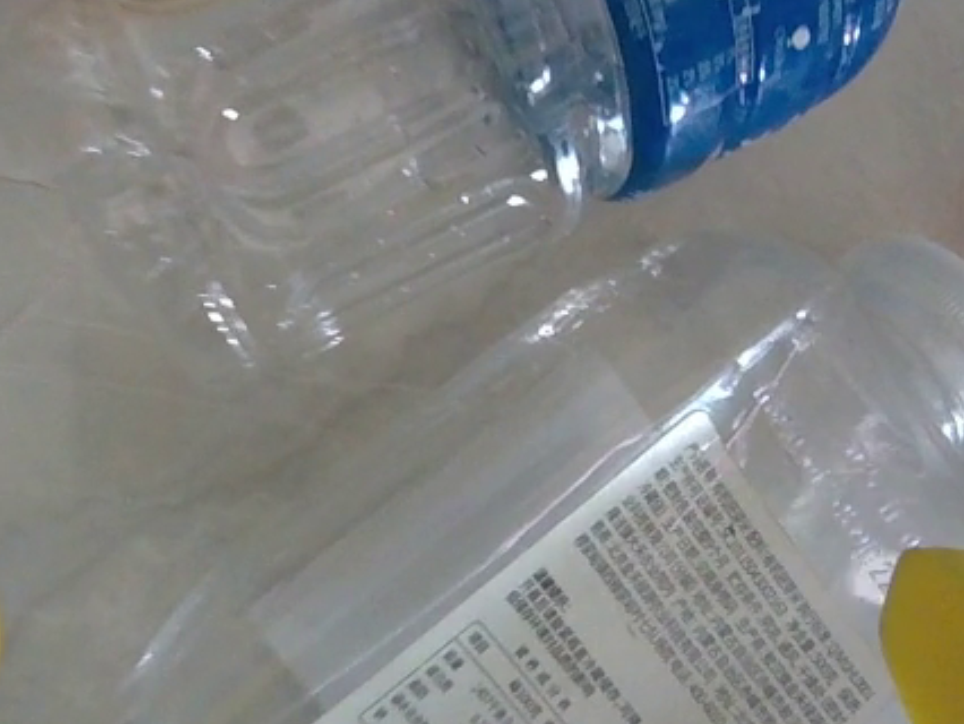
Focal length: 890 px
Q1. With y measured upward from the image's bottom edge, which of the white-labelled bottle at (616, 555) or the blue-labelled bottle at (356, 107) comes first when sorting by y descending?
A1. The blue-labelled bottle

Q2. Starting at the blue-labelled bottle at (356, 107) in the picture, which direction, right or left, leads horizontally to the white-labelled bottle at (616, 555)?
A2. Right

Q3. If a horizontal line swept up the image from its bottom edge, which would it touch first, the blue-labelled bottle at (356, 107) or the white-labelled bottle at (616, 555)?
A3. The white-labelled bottle

